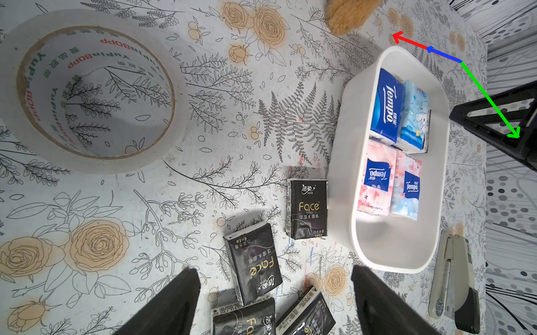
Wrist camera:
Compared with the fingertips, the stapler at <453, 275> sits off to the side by 13.2 inches to the right.
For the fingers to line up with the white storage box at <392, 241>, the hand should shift 7.2 inches to the right.
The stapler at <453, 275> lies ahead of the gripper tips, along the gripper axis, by 6.5 inches.
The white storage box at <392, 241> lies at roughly 11.3 inches from the camera.
